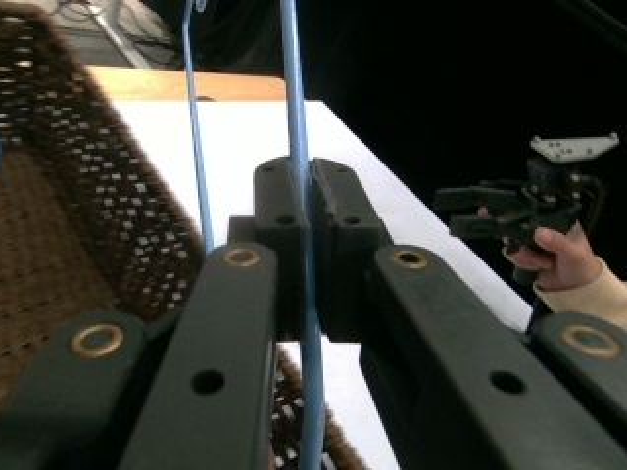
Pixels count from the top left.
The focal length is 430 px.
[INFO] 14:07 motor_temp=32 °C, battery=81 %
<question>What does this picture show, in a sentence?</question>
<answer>It shows a close-up view along a dark gripper as it holds a thin blue rod beside a woven basket, with a person holding a second gripper nearby.</answer>
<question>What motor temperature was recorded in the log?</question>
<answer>The log recorded a motor temperature of 32 °C.</answer>
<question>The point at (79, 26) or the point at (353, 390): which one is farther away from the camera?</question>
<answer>point at (79, 26)</answer>
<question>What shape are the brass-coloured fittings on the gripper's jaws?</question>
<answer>Round rings</answer>
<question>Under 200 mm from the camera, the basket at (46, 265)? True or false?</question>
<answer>False</answer>
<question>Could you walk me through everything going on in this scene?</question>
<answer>Two dark gripper jaws with brass-coloured rings reach forward and pinch a thin blue rod. A brown woven basket sits on the left over a white surface with a wooden edge behind it. On the right, a hand holds another dark gripper against a black background.</answer>
